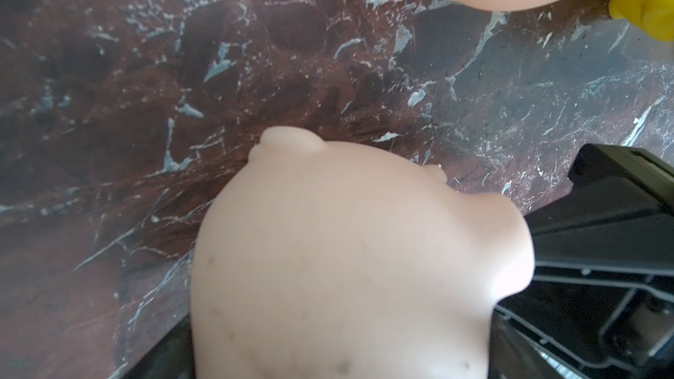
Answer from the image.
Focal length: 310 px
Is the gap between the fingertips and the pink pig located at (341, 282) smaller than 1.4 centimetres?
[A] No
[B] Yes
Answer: A
